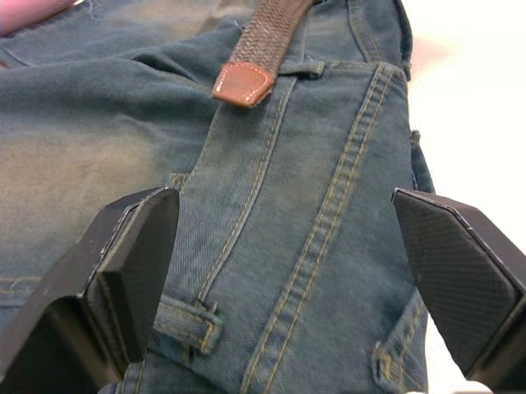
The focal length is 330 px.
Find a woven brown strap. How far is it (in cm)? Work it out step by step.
Location: (247, 77)
Endpoints: (240, 37), (283, 58)
Size in pixels = sqrt((283 - 240)^2 + (58 - 37)^2) = 48 px
Physical size ≈ 2.7 cm
Depth = focal length * physical size / size in pixels = 330 * 2.7 / 48 = 18.6 cm
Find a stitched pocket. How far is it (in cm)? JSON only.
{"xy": [399, 357], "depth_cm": 11.6}
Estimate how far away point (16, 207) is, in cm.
15.6
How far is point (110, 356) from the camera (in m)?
0.063
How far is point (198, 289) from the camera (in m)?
0.129
